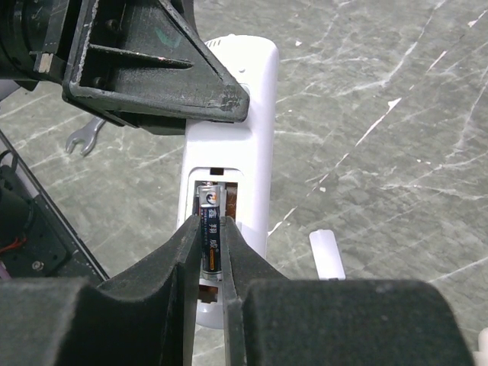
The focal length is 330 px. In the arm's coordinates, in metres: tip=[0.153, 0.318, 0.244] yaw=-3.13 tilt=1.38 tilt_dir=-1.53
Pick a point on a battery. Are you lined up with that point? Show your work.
Battery: pixel (208, 192)
Where the gripper would land, going straight down: (256, 305)
Error right in the image ≈ 0.000 m
Error up in the image ≈ 0.013 m
Image right, in the arm's axes = (cos(yaw), sin(yaw)) = (cos(-3.13), sin(-3.13)) = (-1.000, -0.012)
Image up, in the arm's axes = (-sin(yaw), cos(yaw)) = (0.012, -1.000)
Move = error right × image right + error up × image up = 0.000 × (-1.000, -0.012) + 0.013 × (0.012, -1.000) = (0.000, -0.013) m
Goal = tip + move = (0.153, 0.318) + (0.000, -0.013) = (0.153, 0.305) m
Distance to move = √(0.000² + (-0.013)²) = 0.013 m
Lined up (within 0.02 m)? 0.013 < 0.02, so yes
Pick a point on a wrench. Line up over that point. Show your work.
Wrench: pixel (85, 136)
Where the gripper would land, going straight down: (256, 305)
Error right in the image ≈ -0.245 m
Error up in the image ≈ 0.246 m
Image right, in the arm's axes = (cos(yaw), sin(yaw)) = (cos(-3.13), sin(-3.13)) = (-1.000, -0.012)
Image up, in the arm's axes = (-sin(yaw), cos(yaw)) = (0.012, -1.000)
Move = error right × image right + error up × image up = -0.245 × (-1.000, -0.012) + 0.246 × (0.012, -1.000) = (0.248, -0.243) m
Goal = tip + move = (0.153, 0.318) + (0.248, -0.243) = (0.401, 0.075) m
Distance to move = √(0.248² + (-0.243)²) = 0.347 m
Lined up already (within 0.02 m)? 0.347 ≥ 0.02, so no
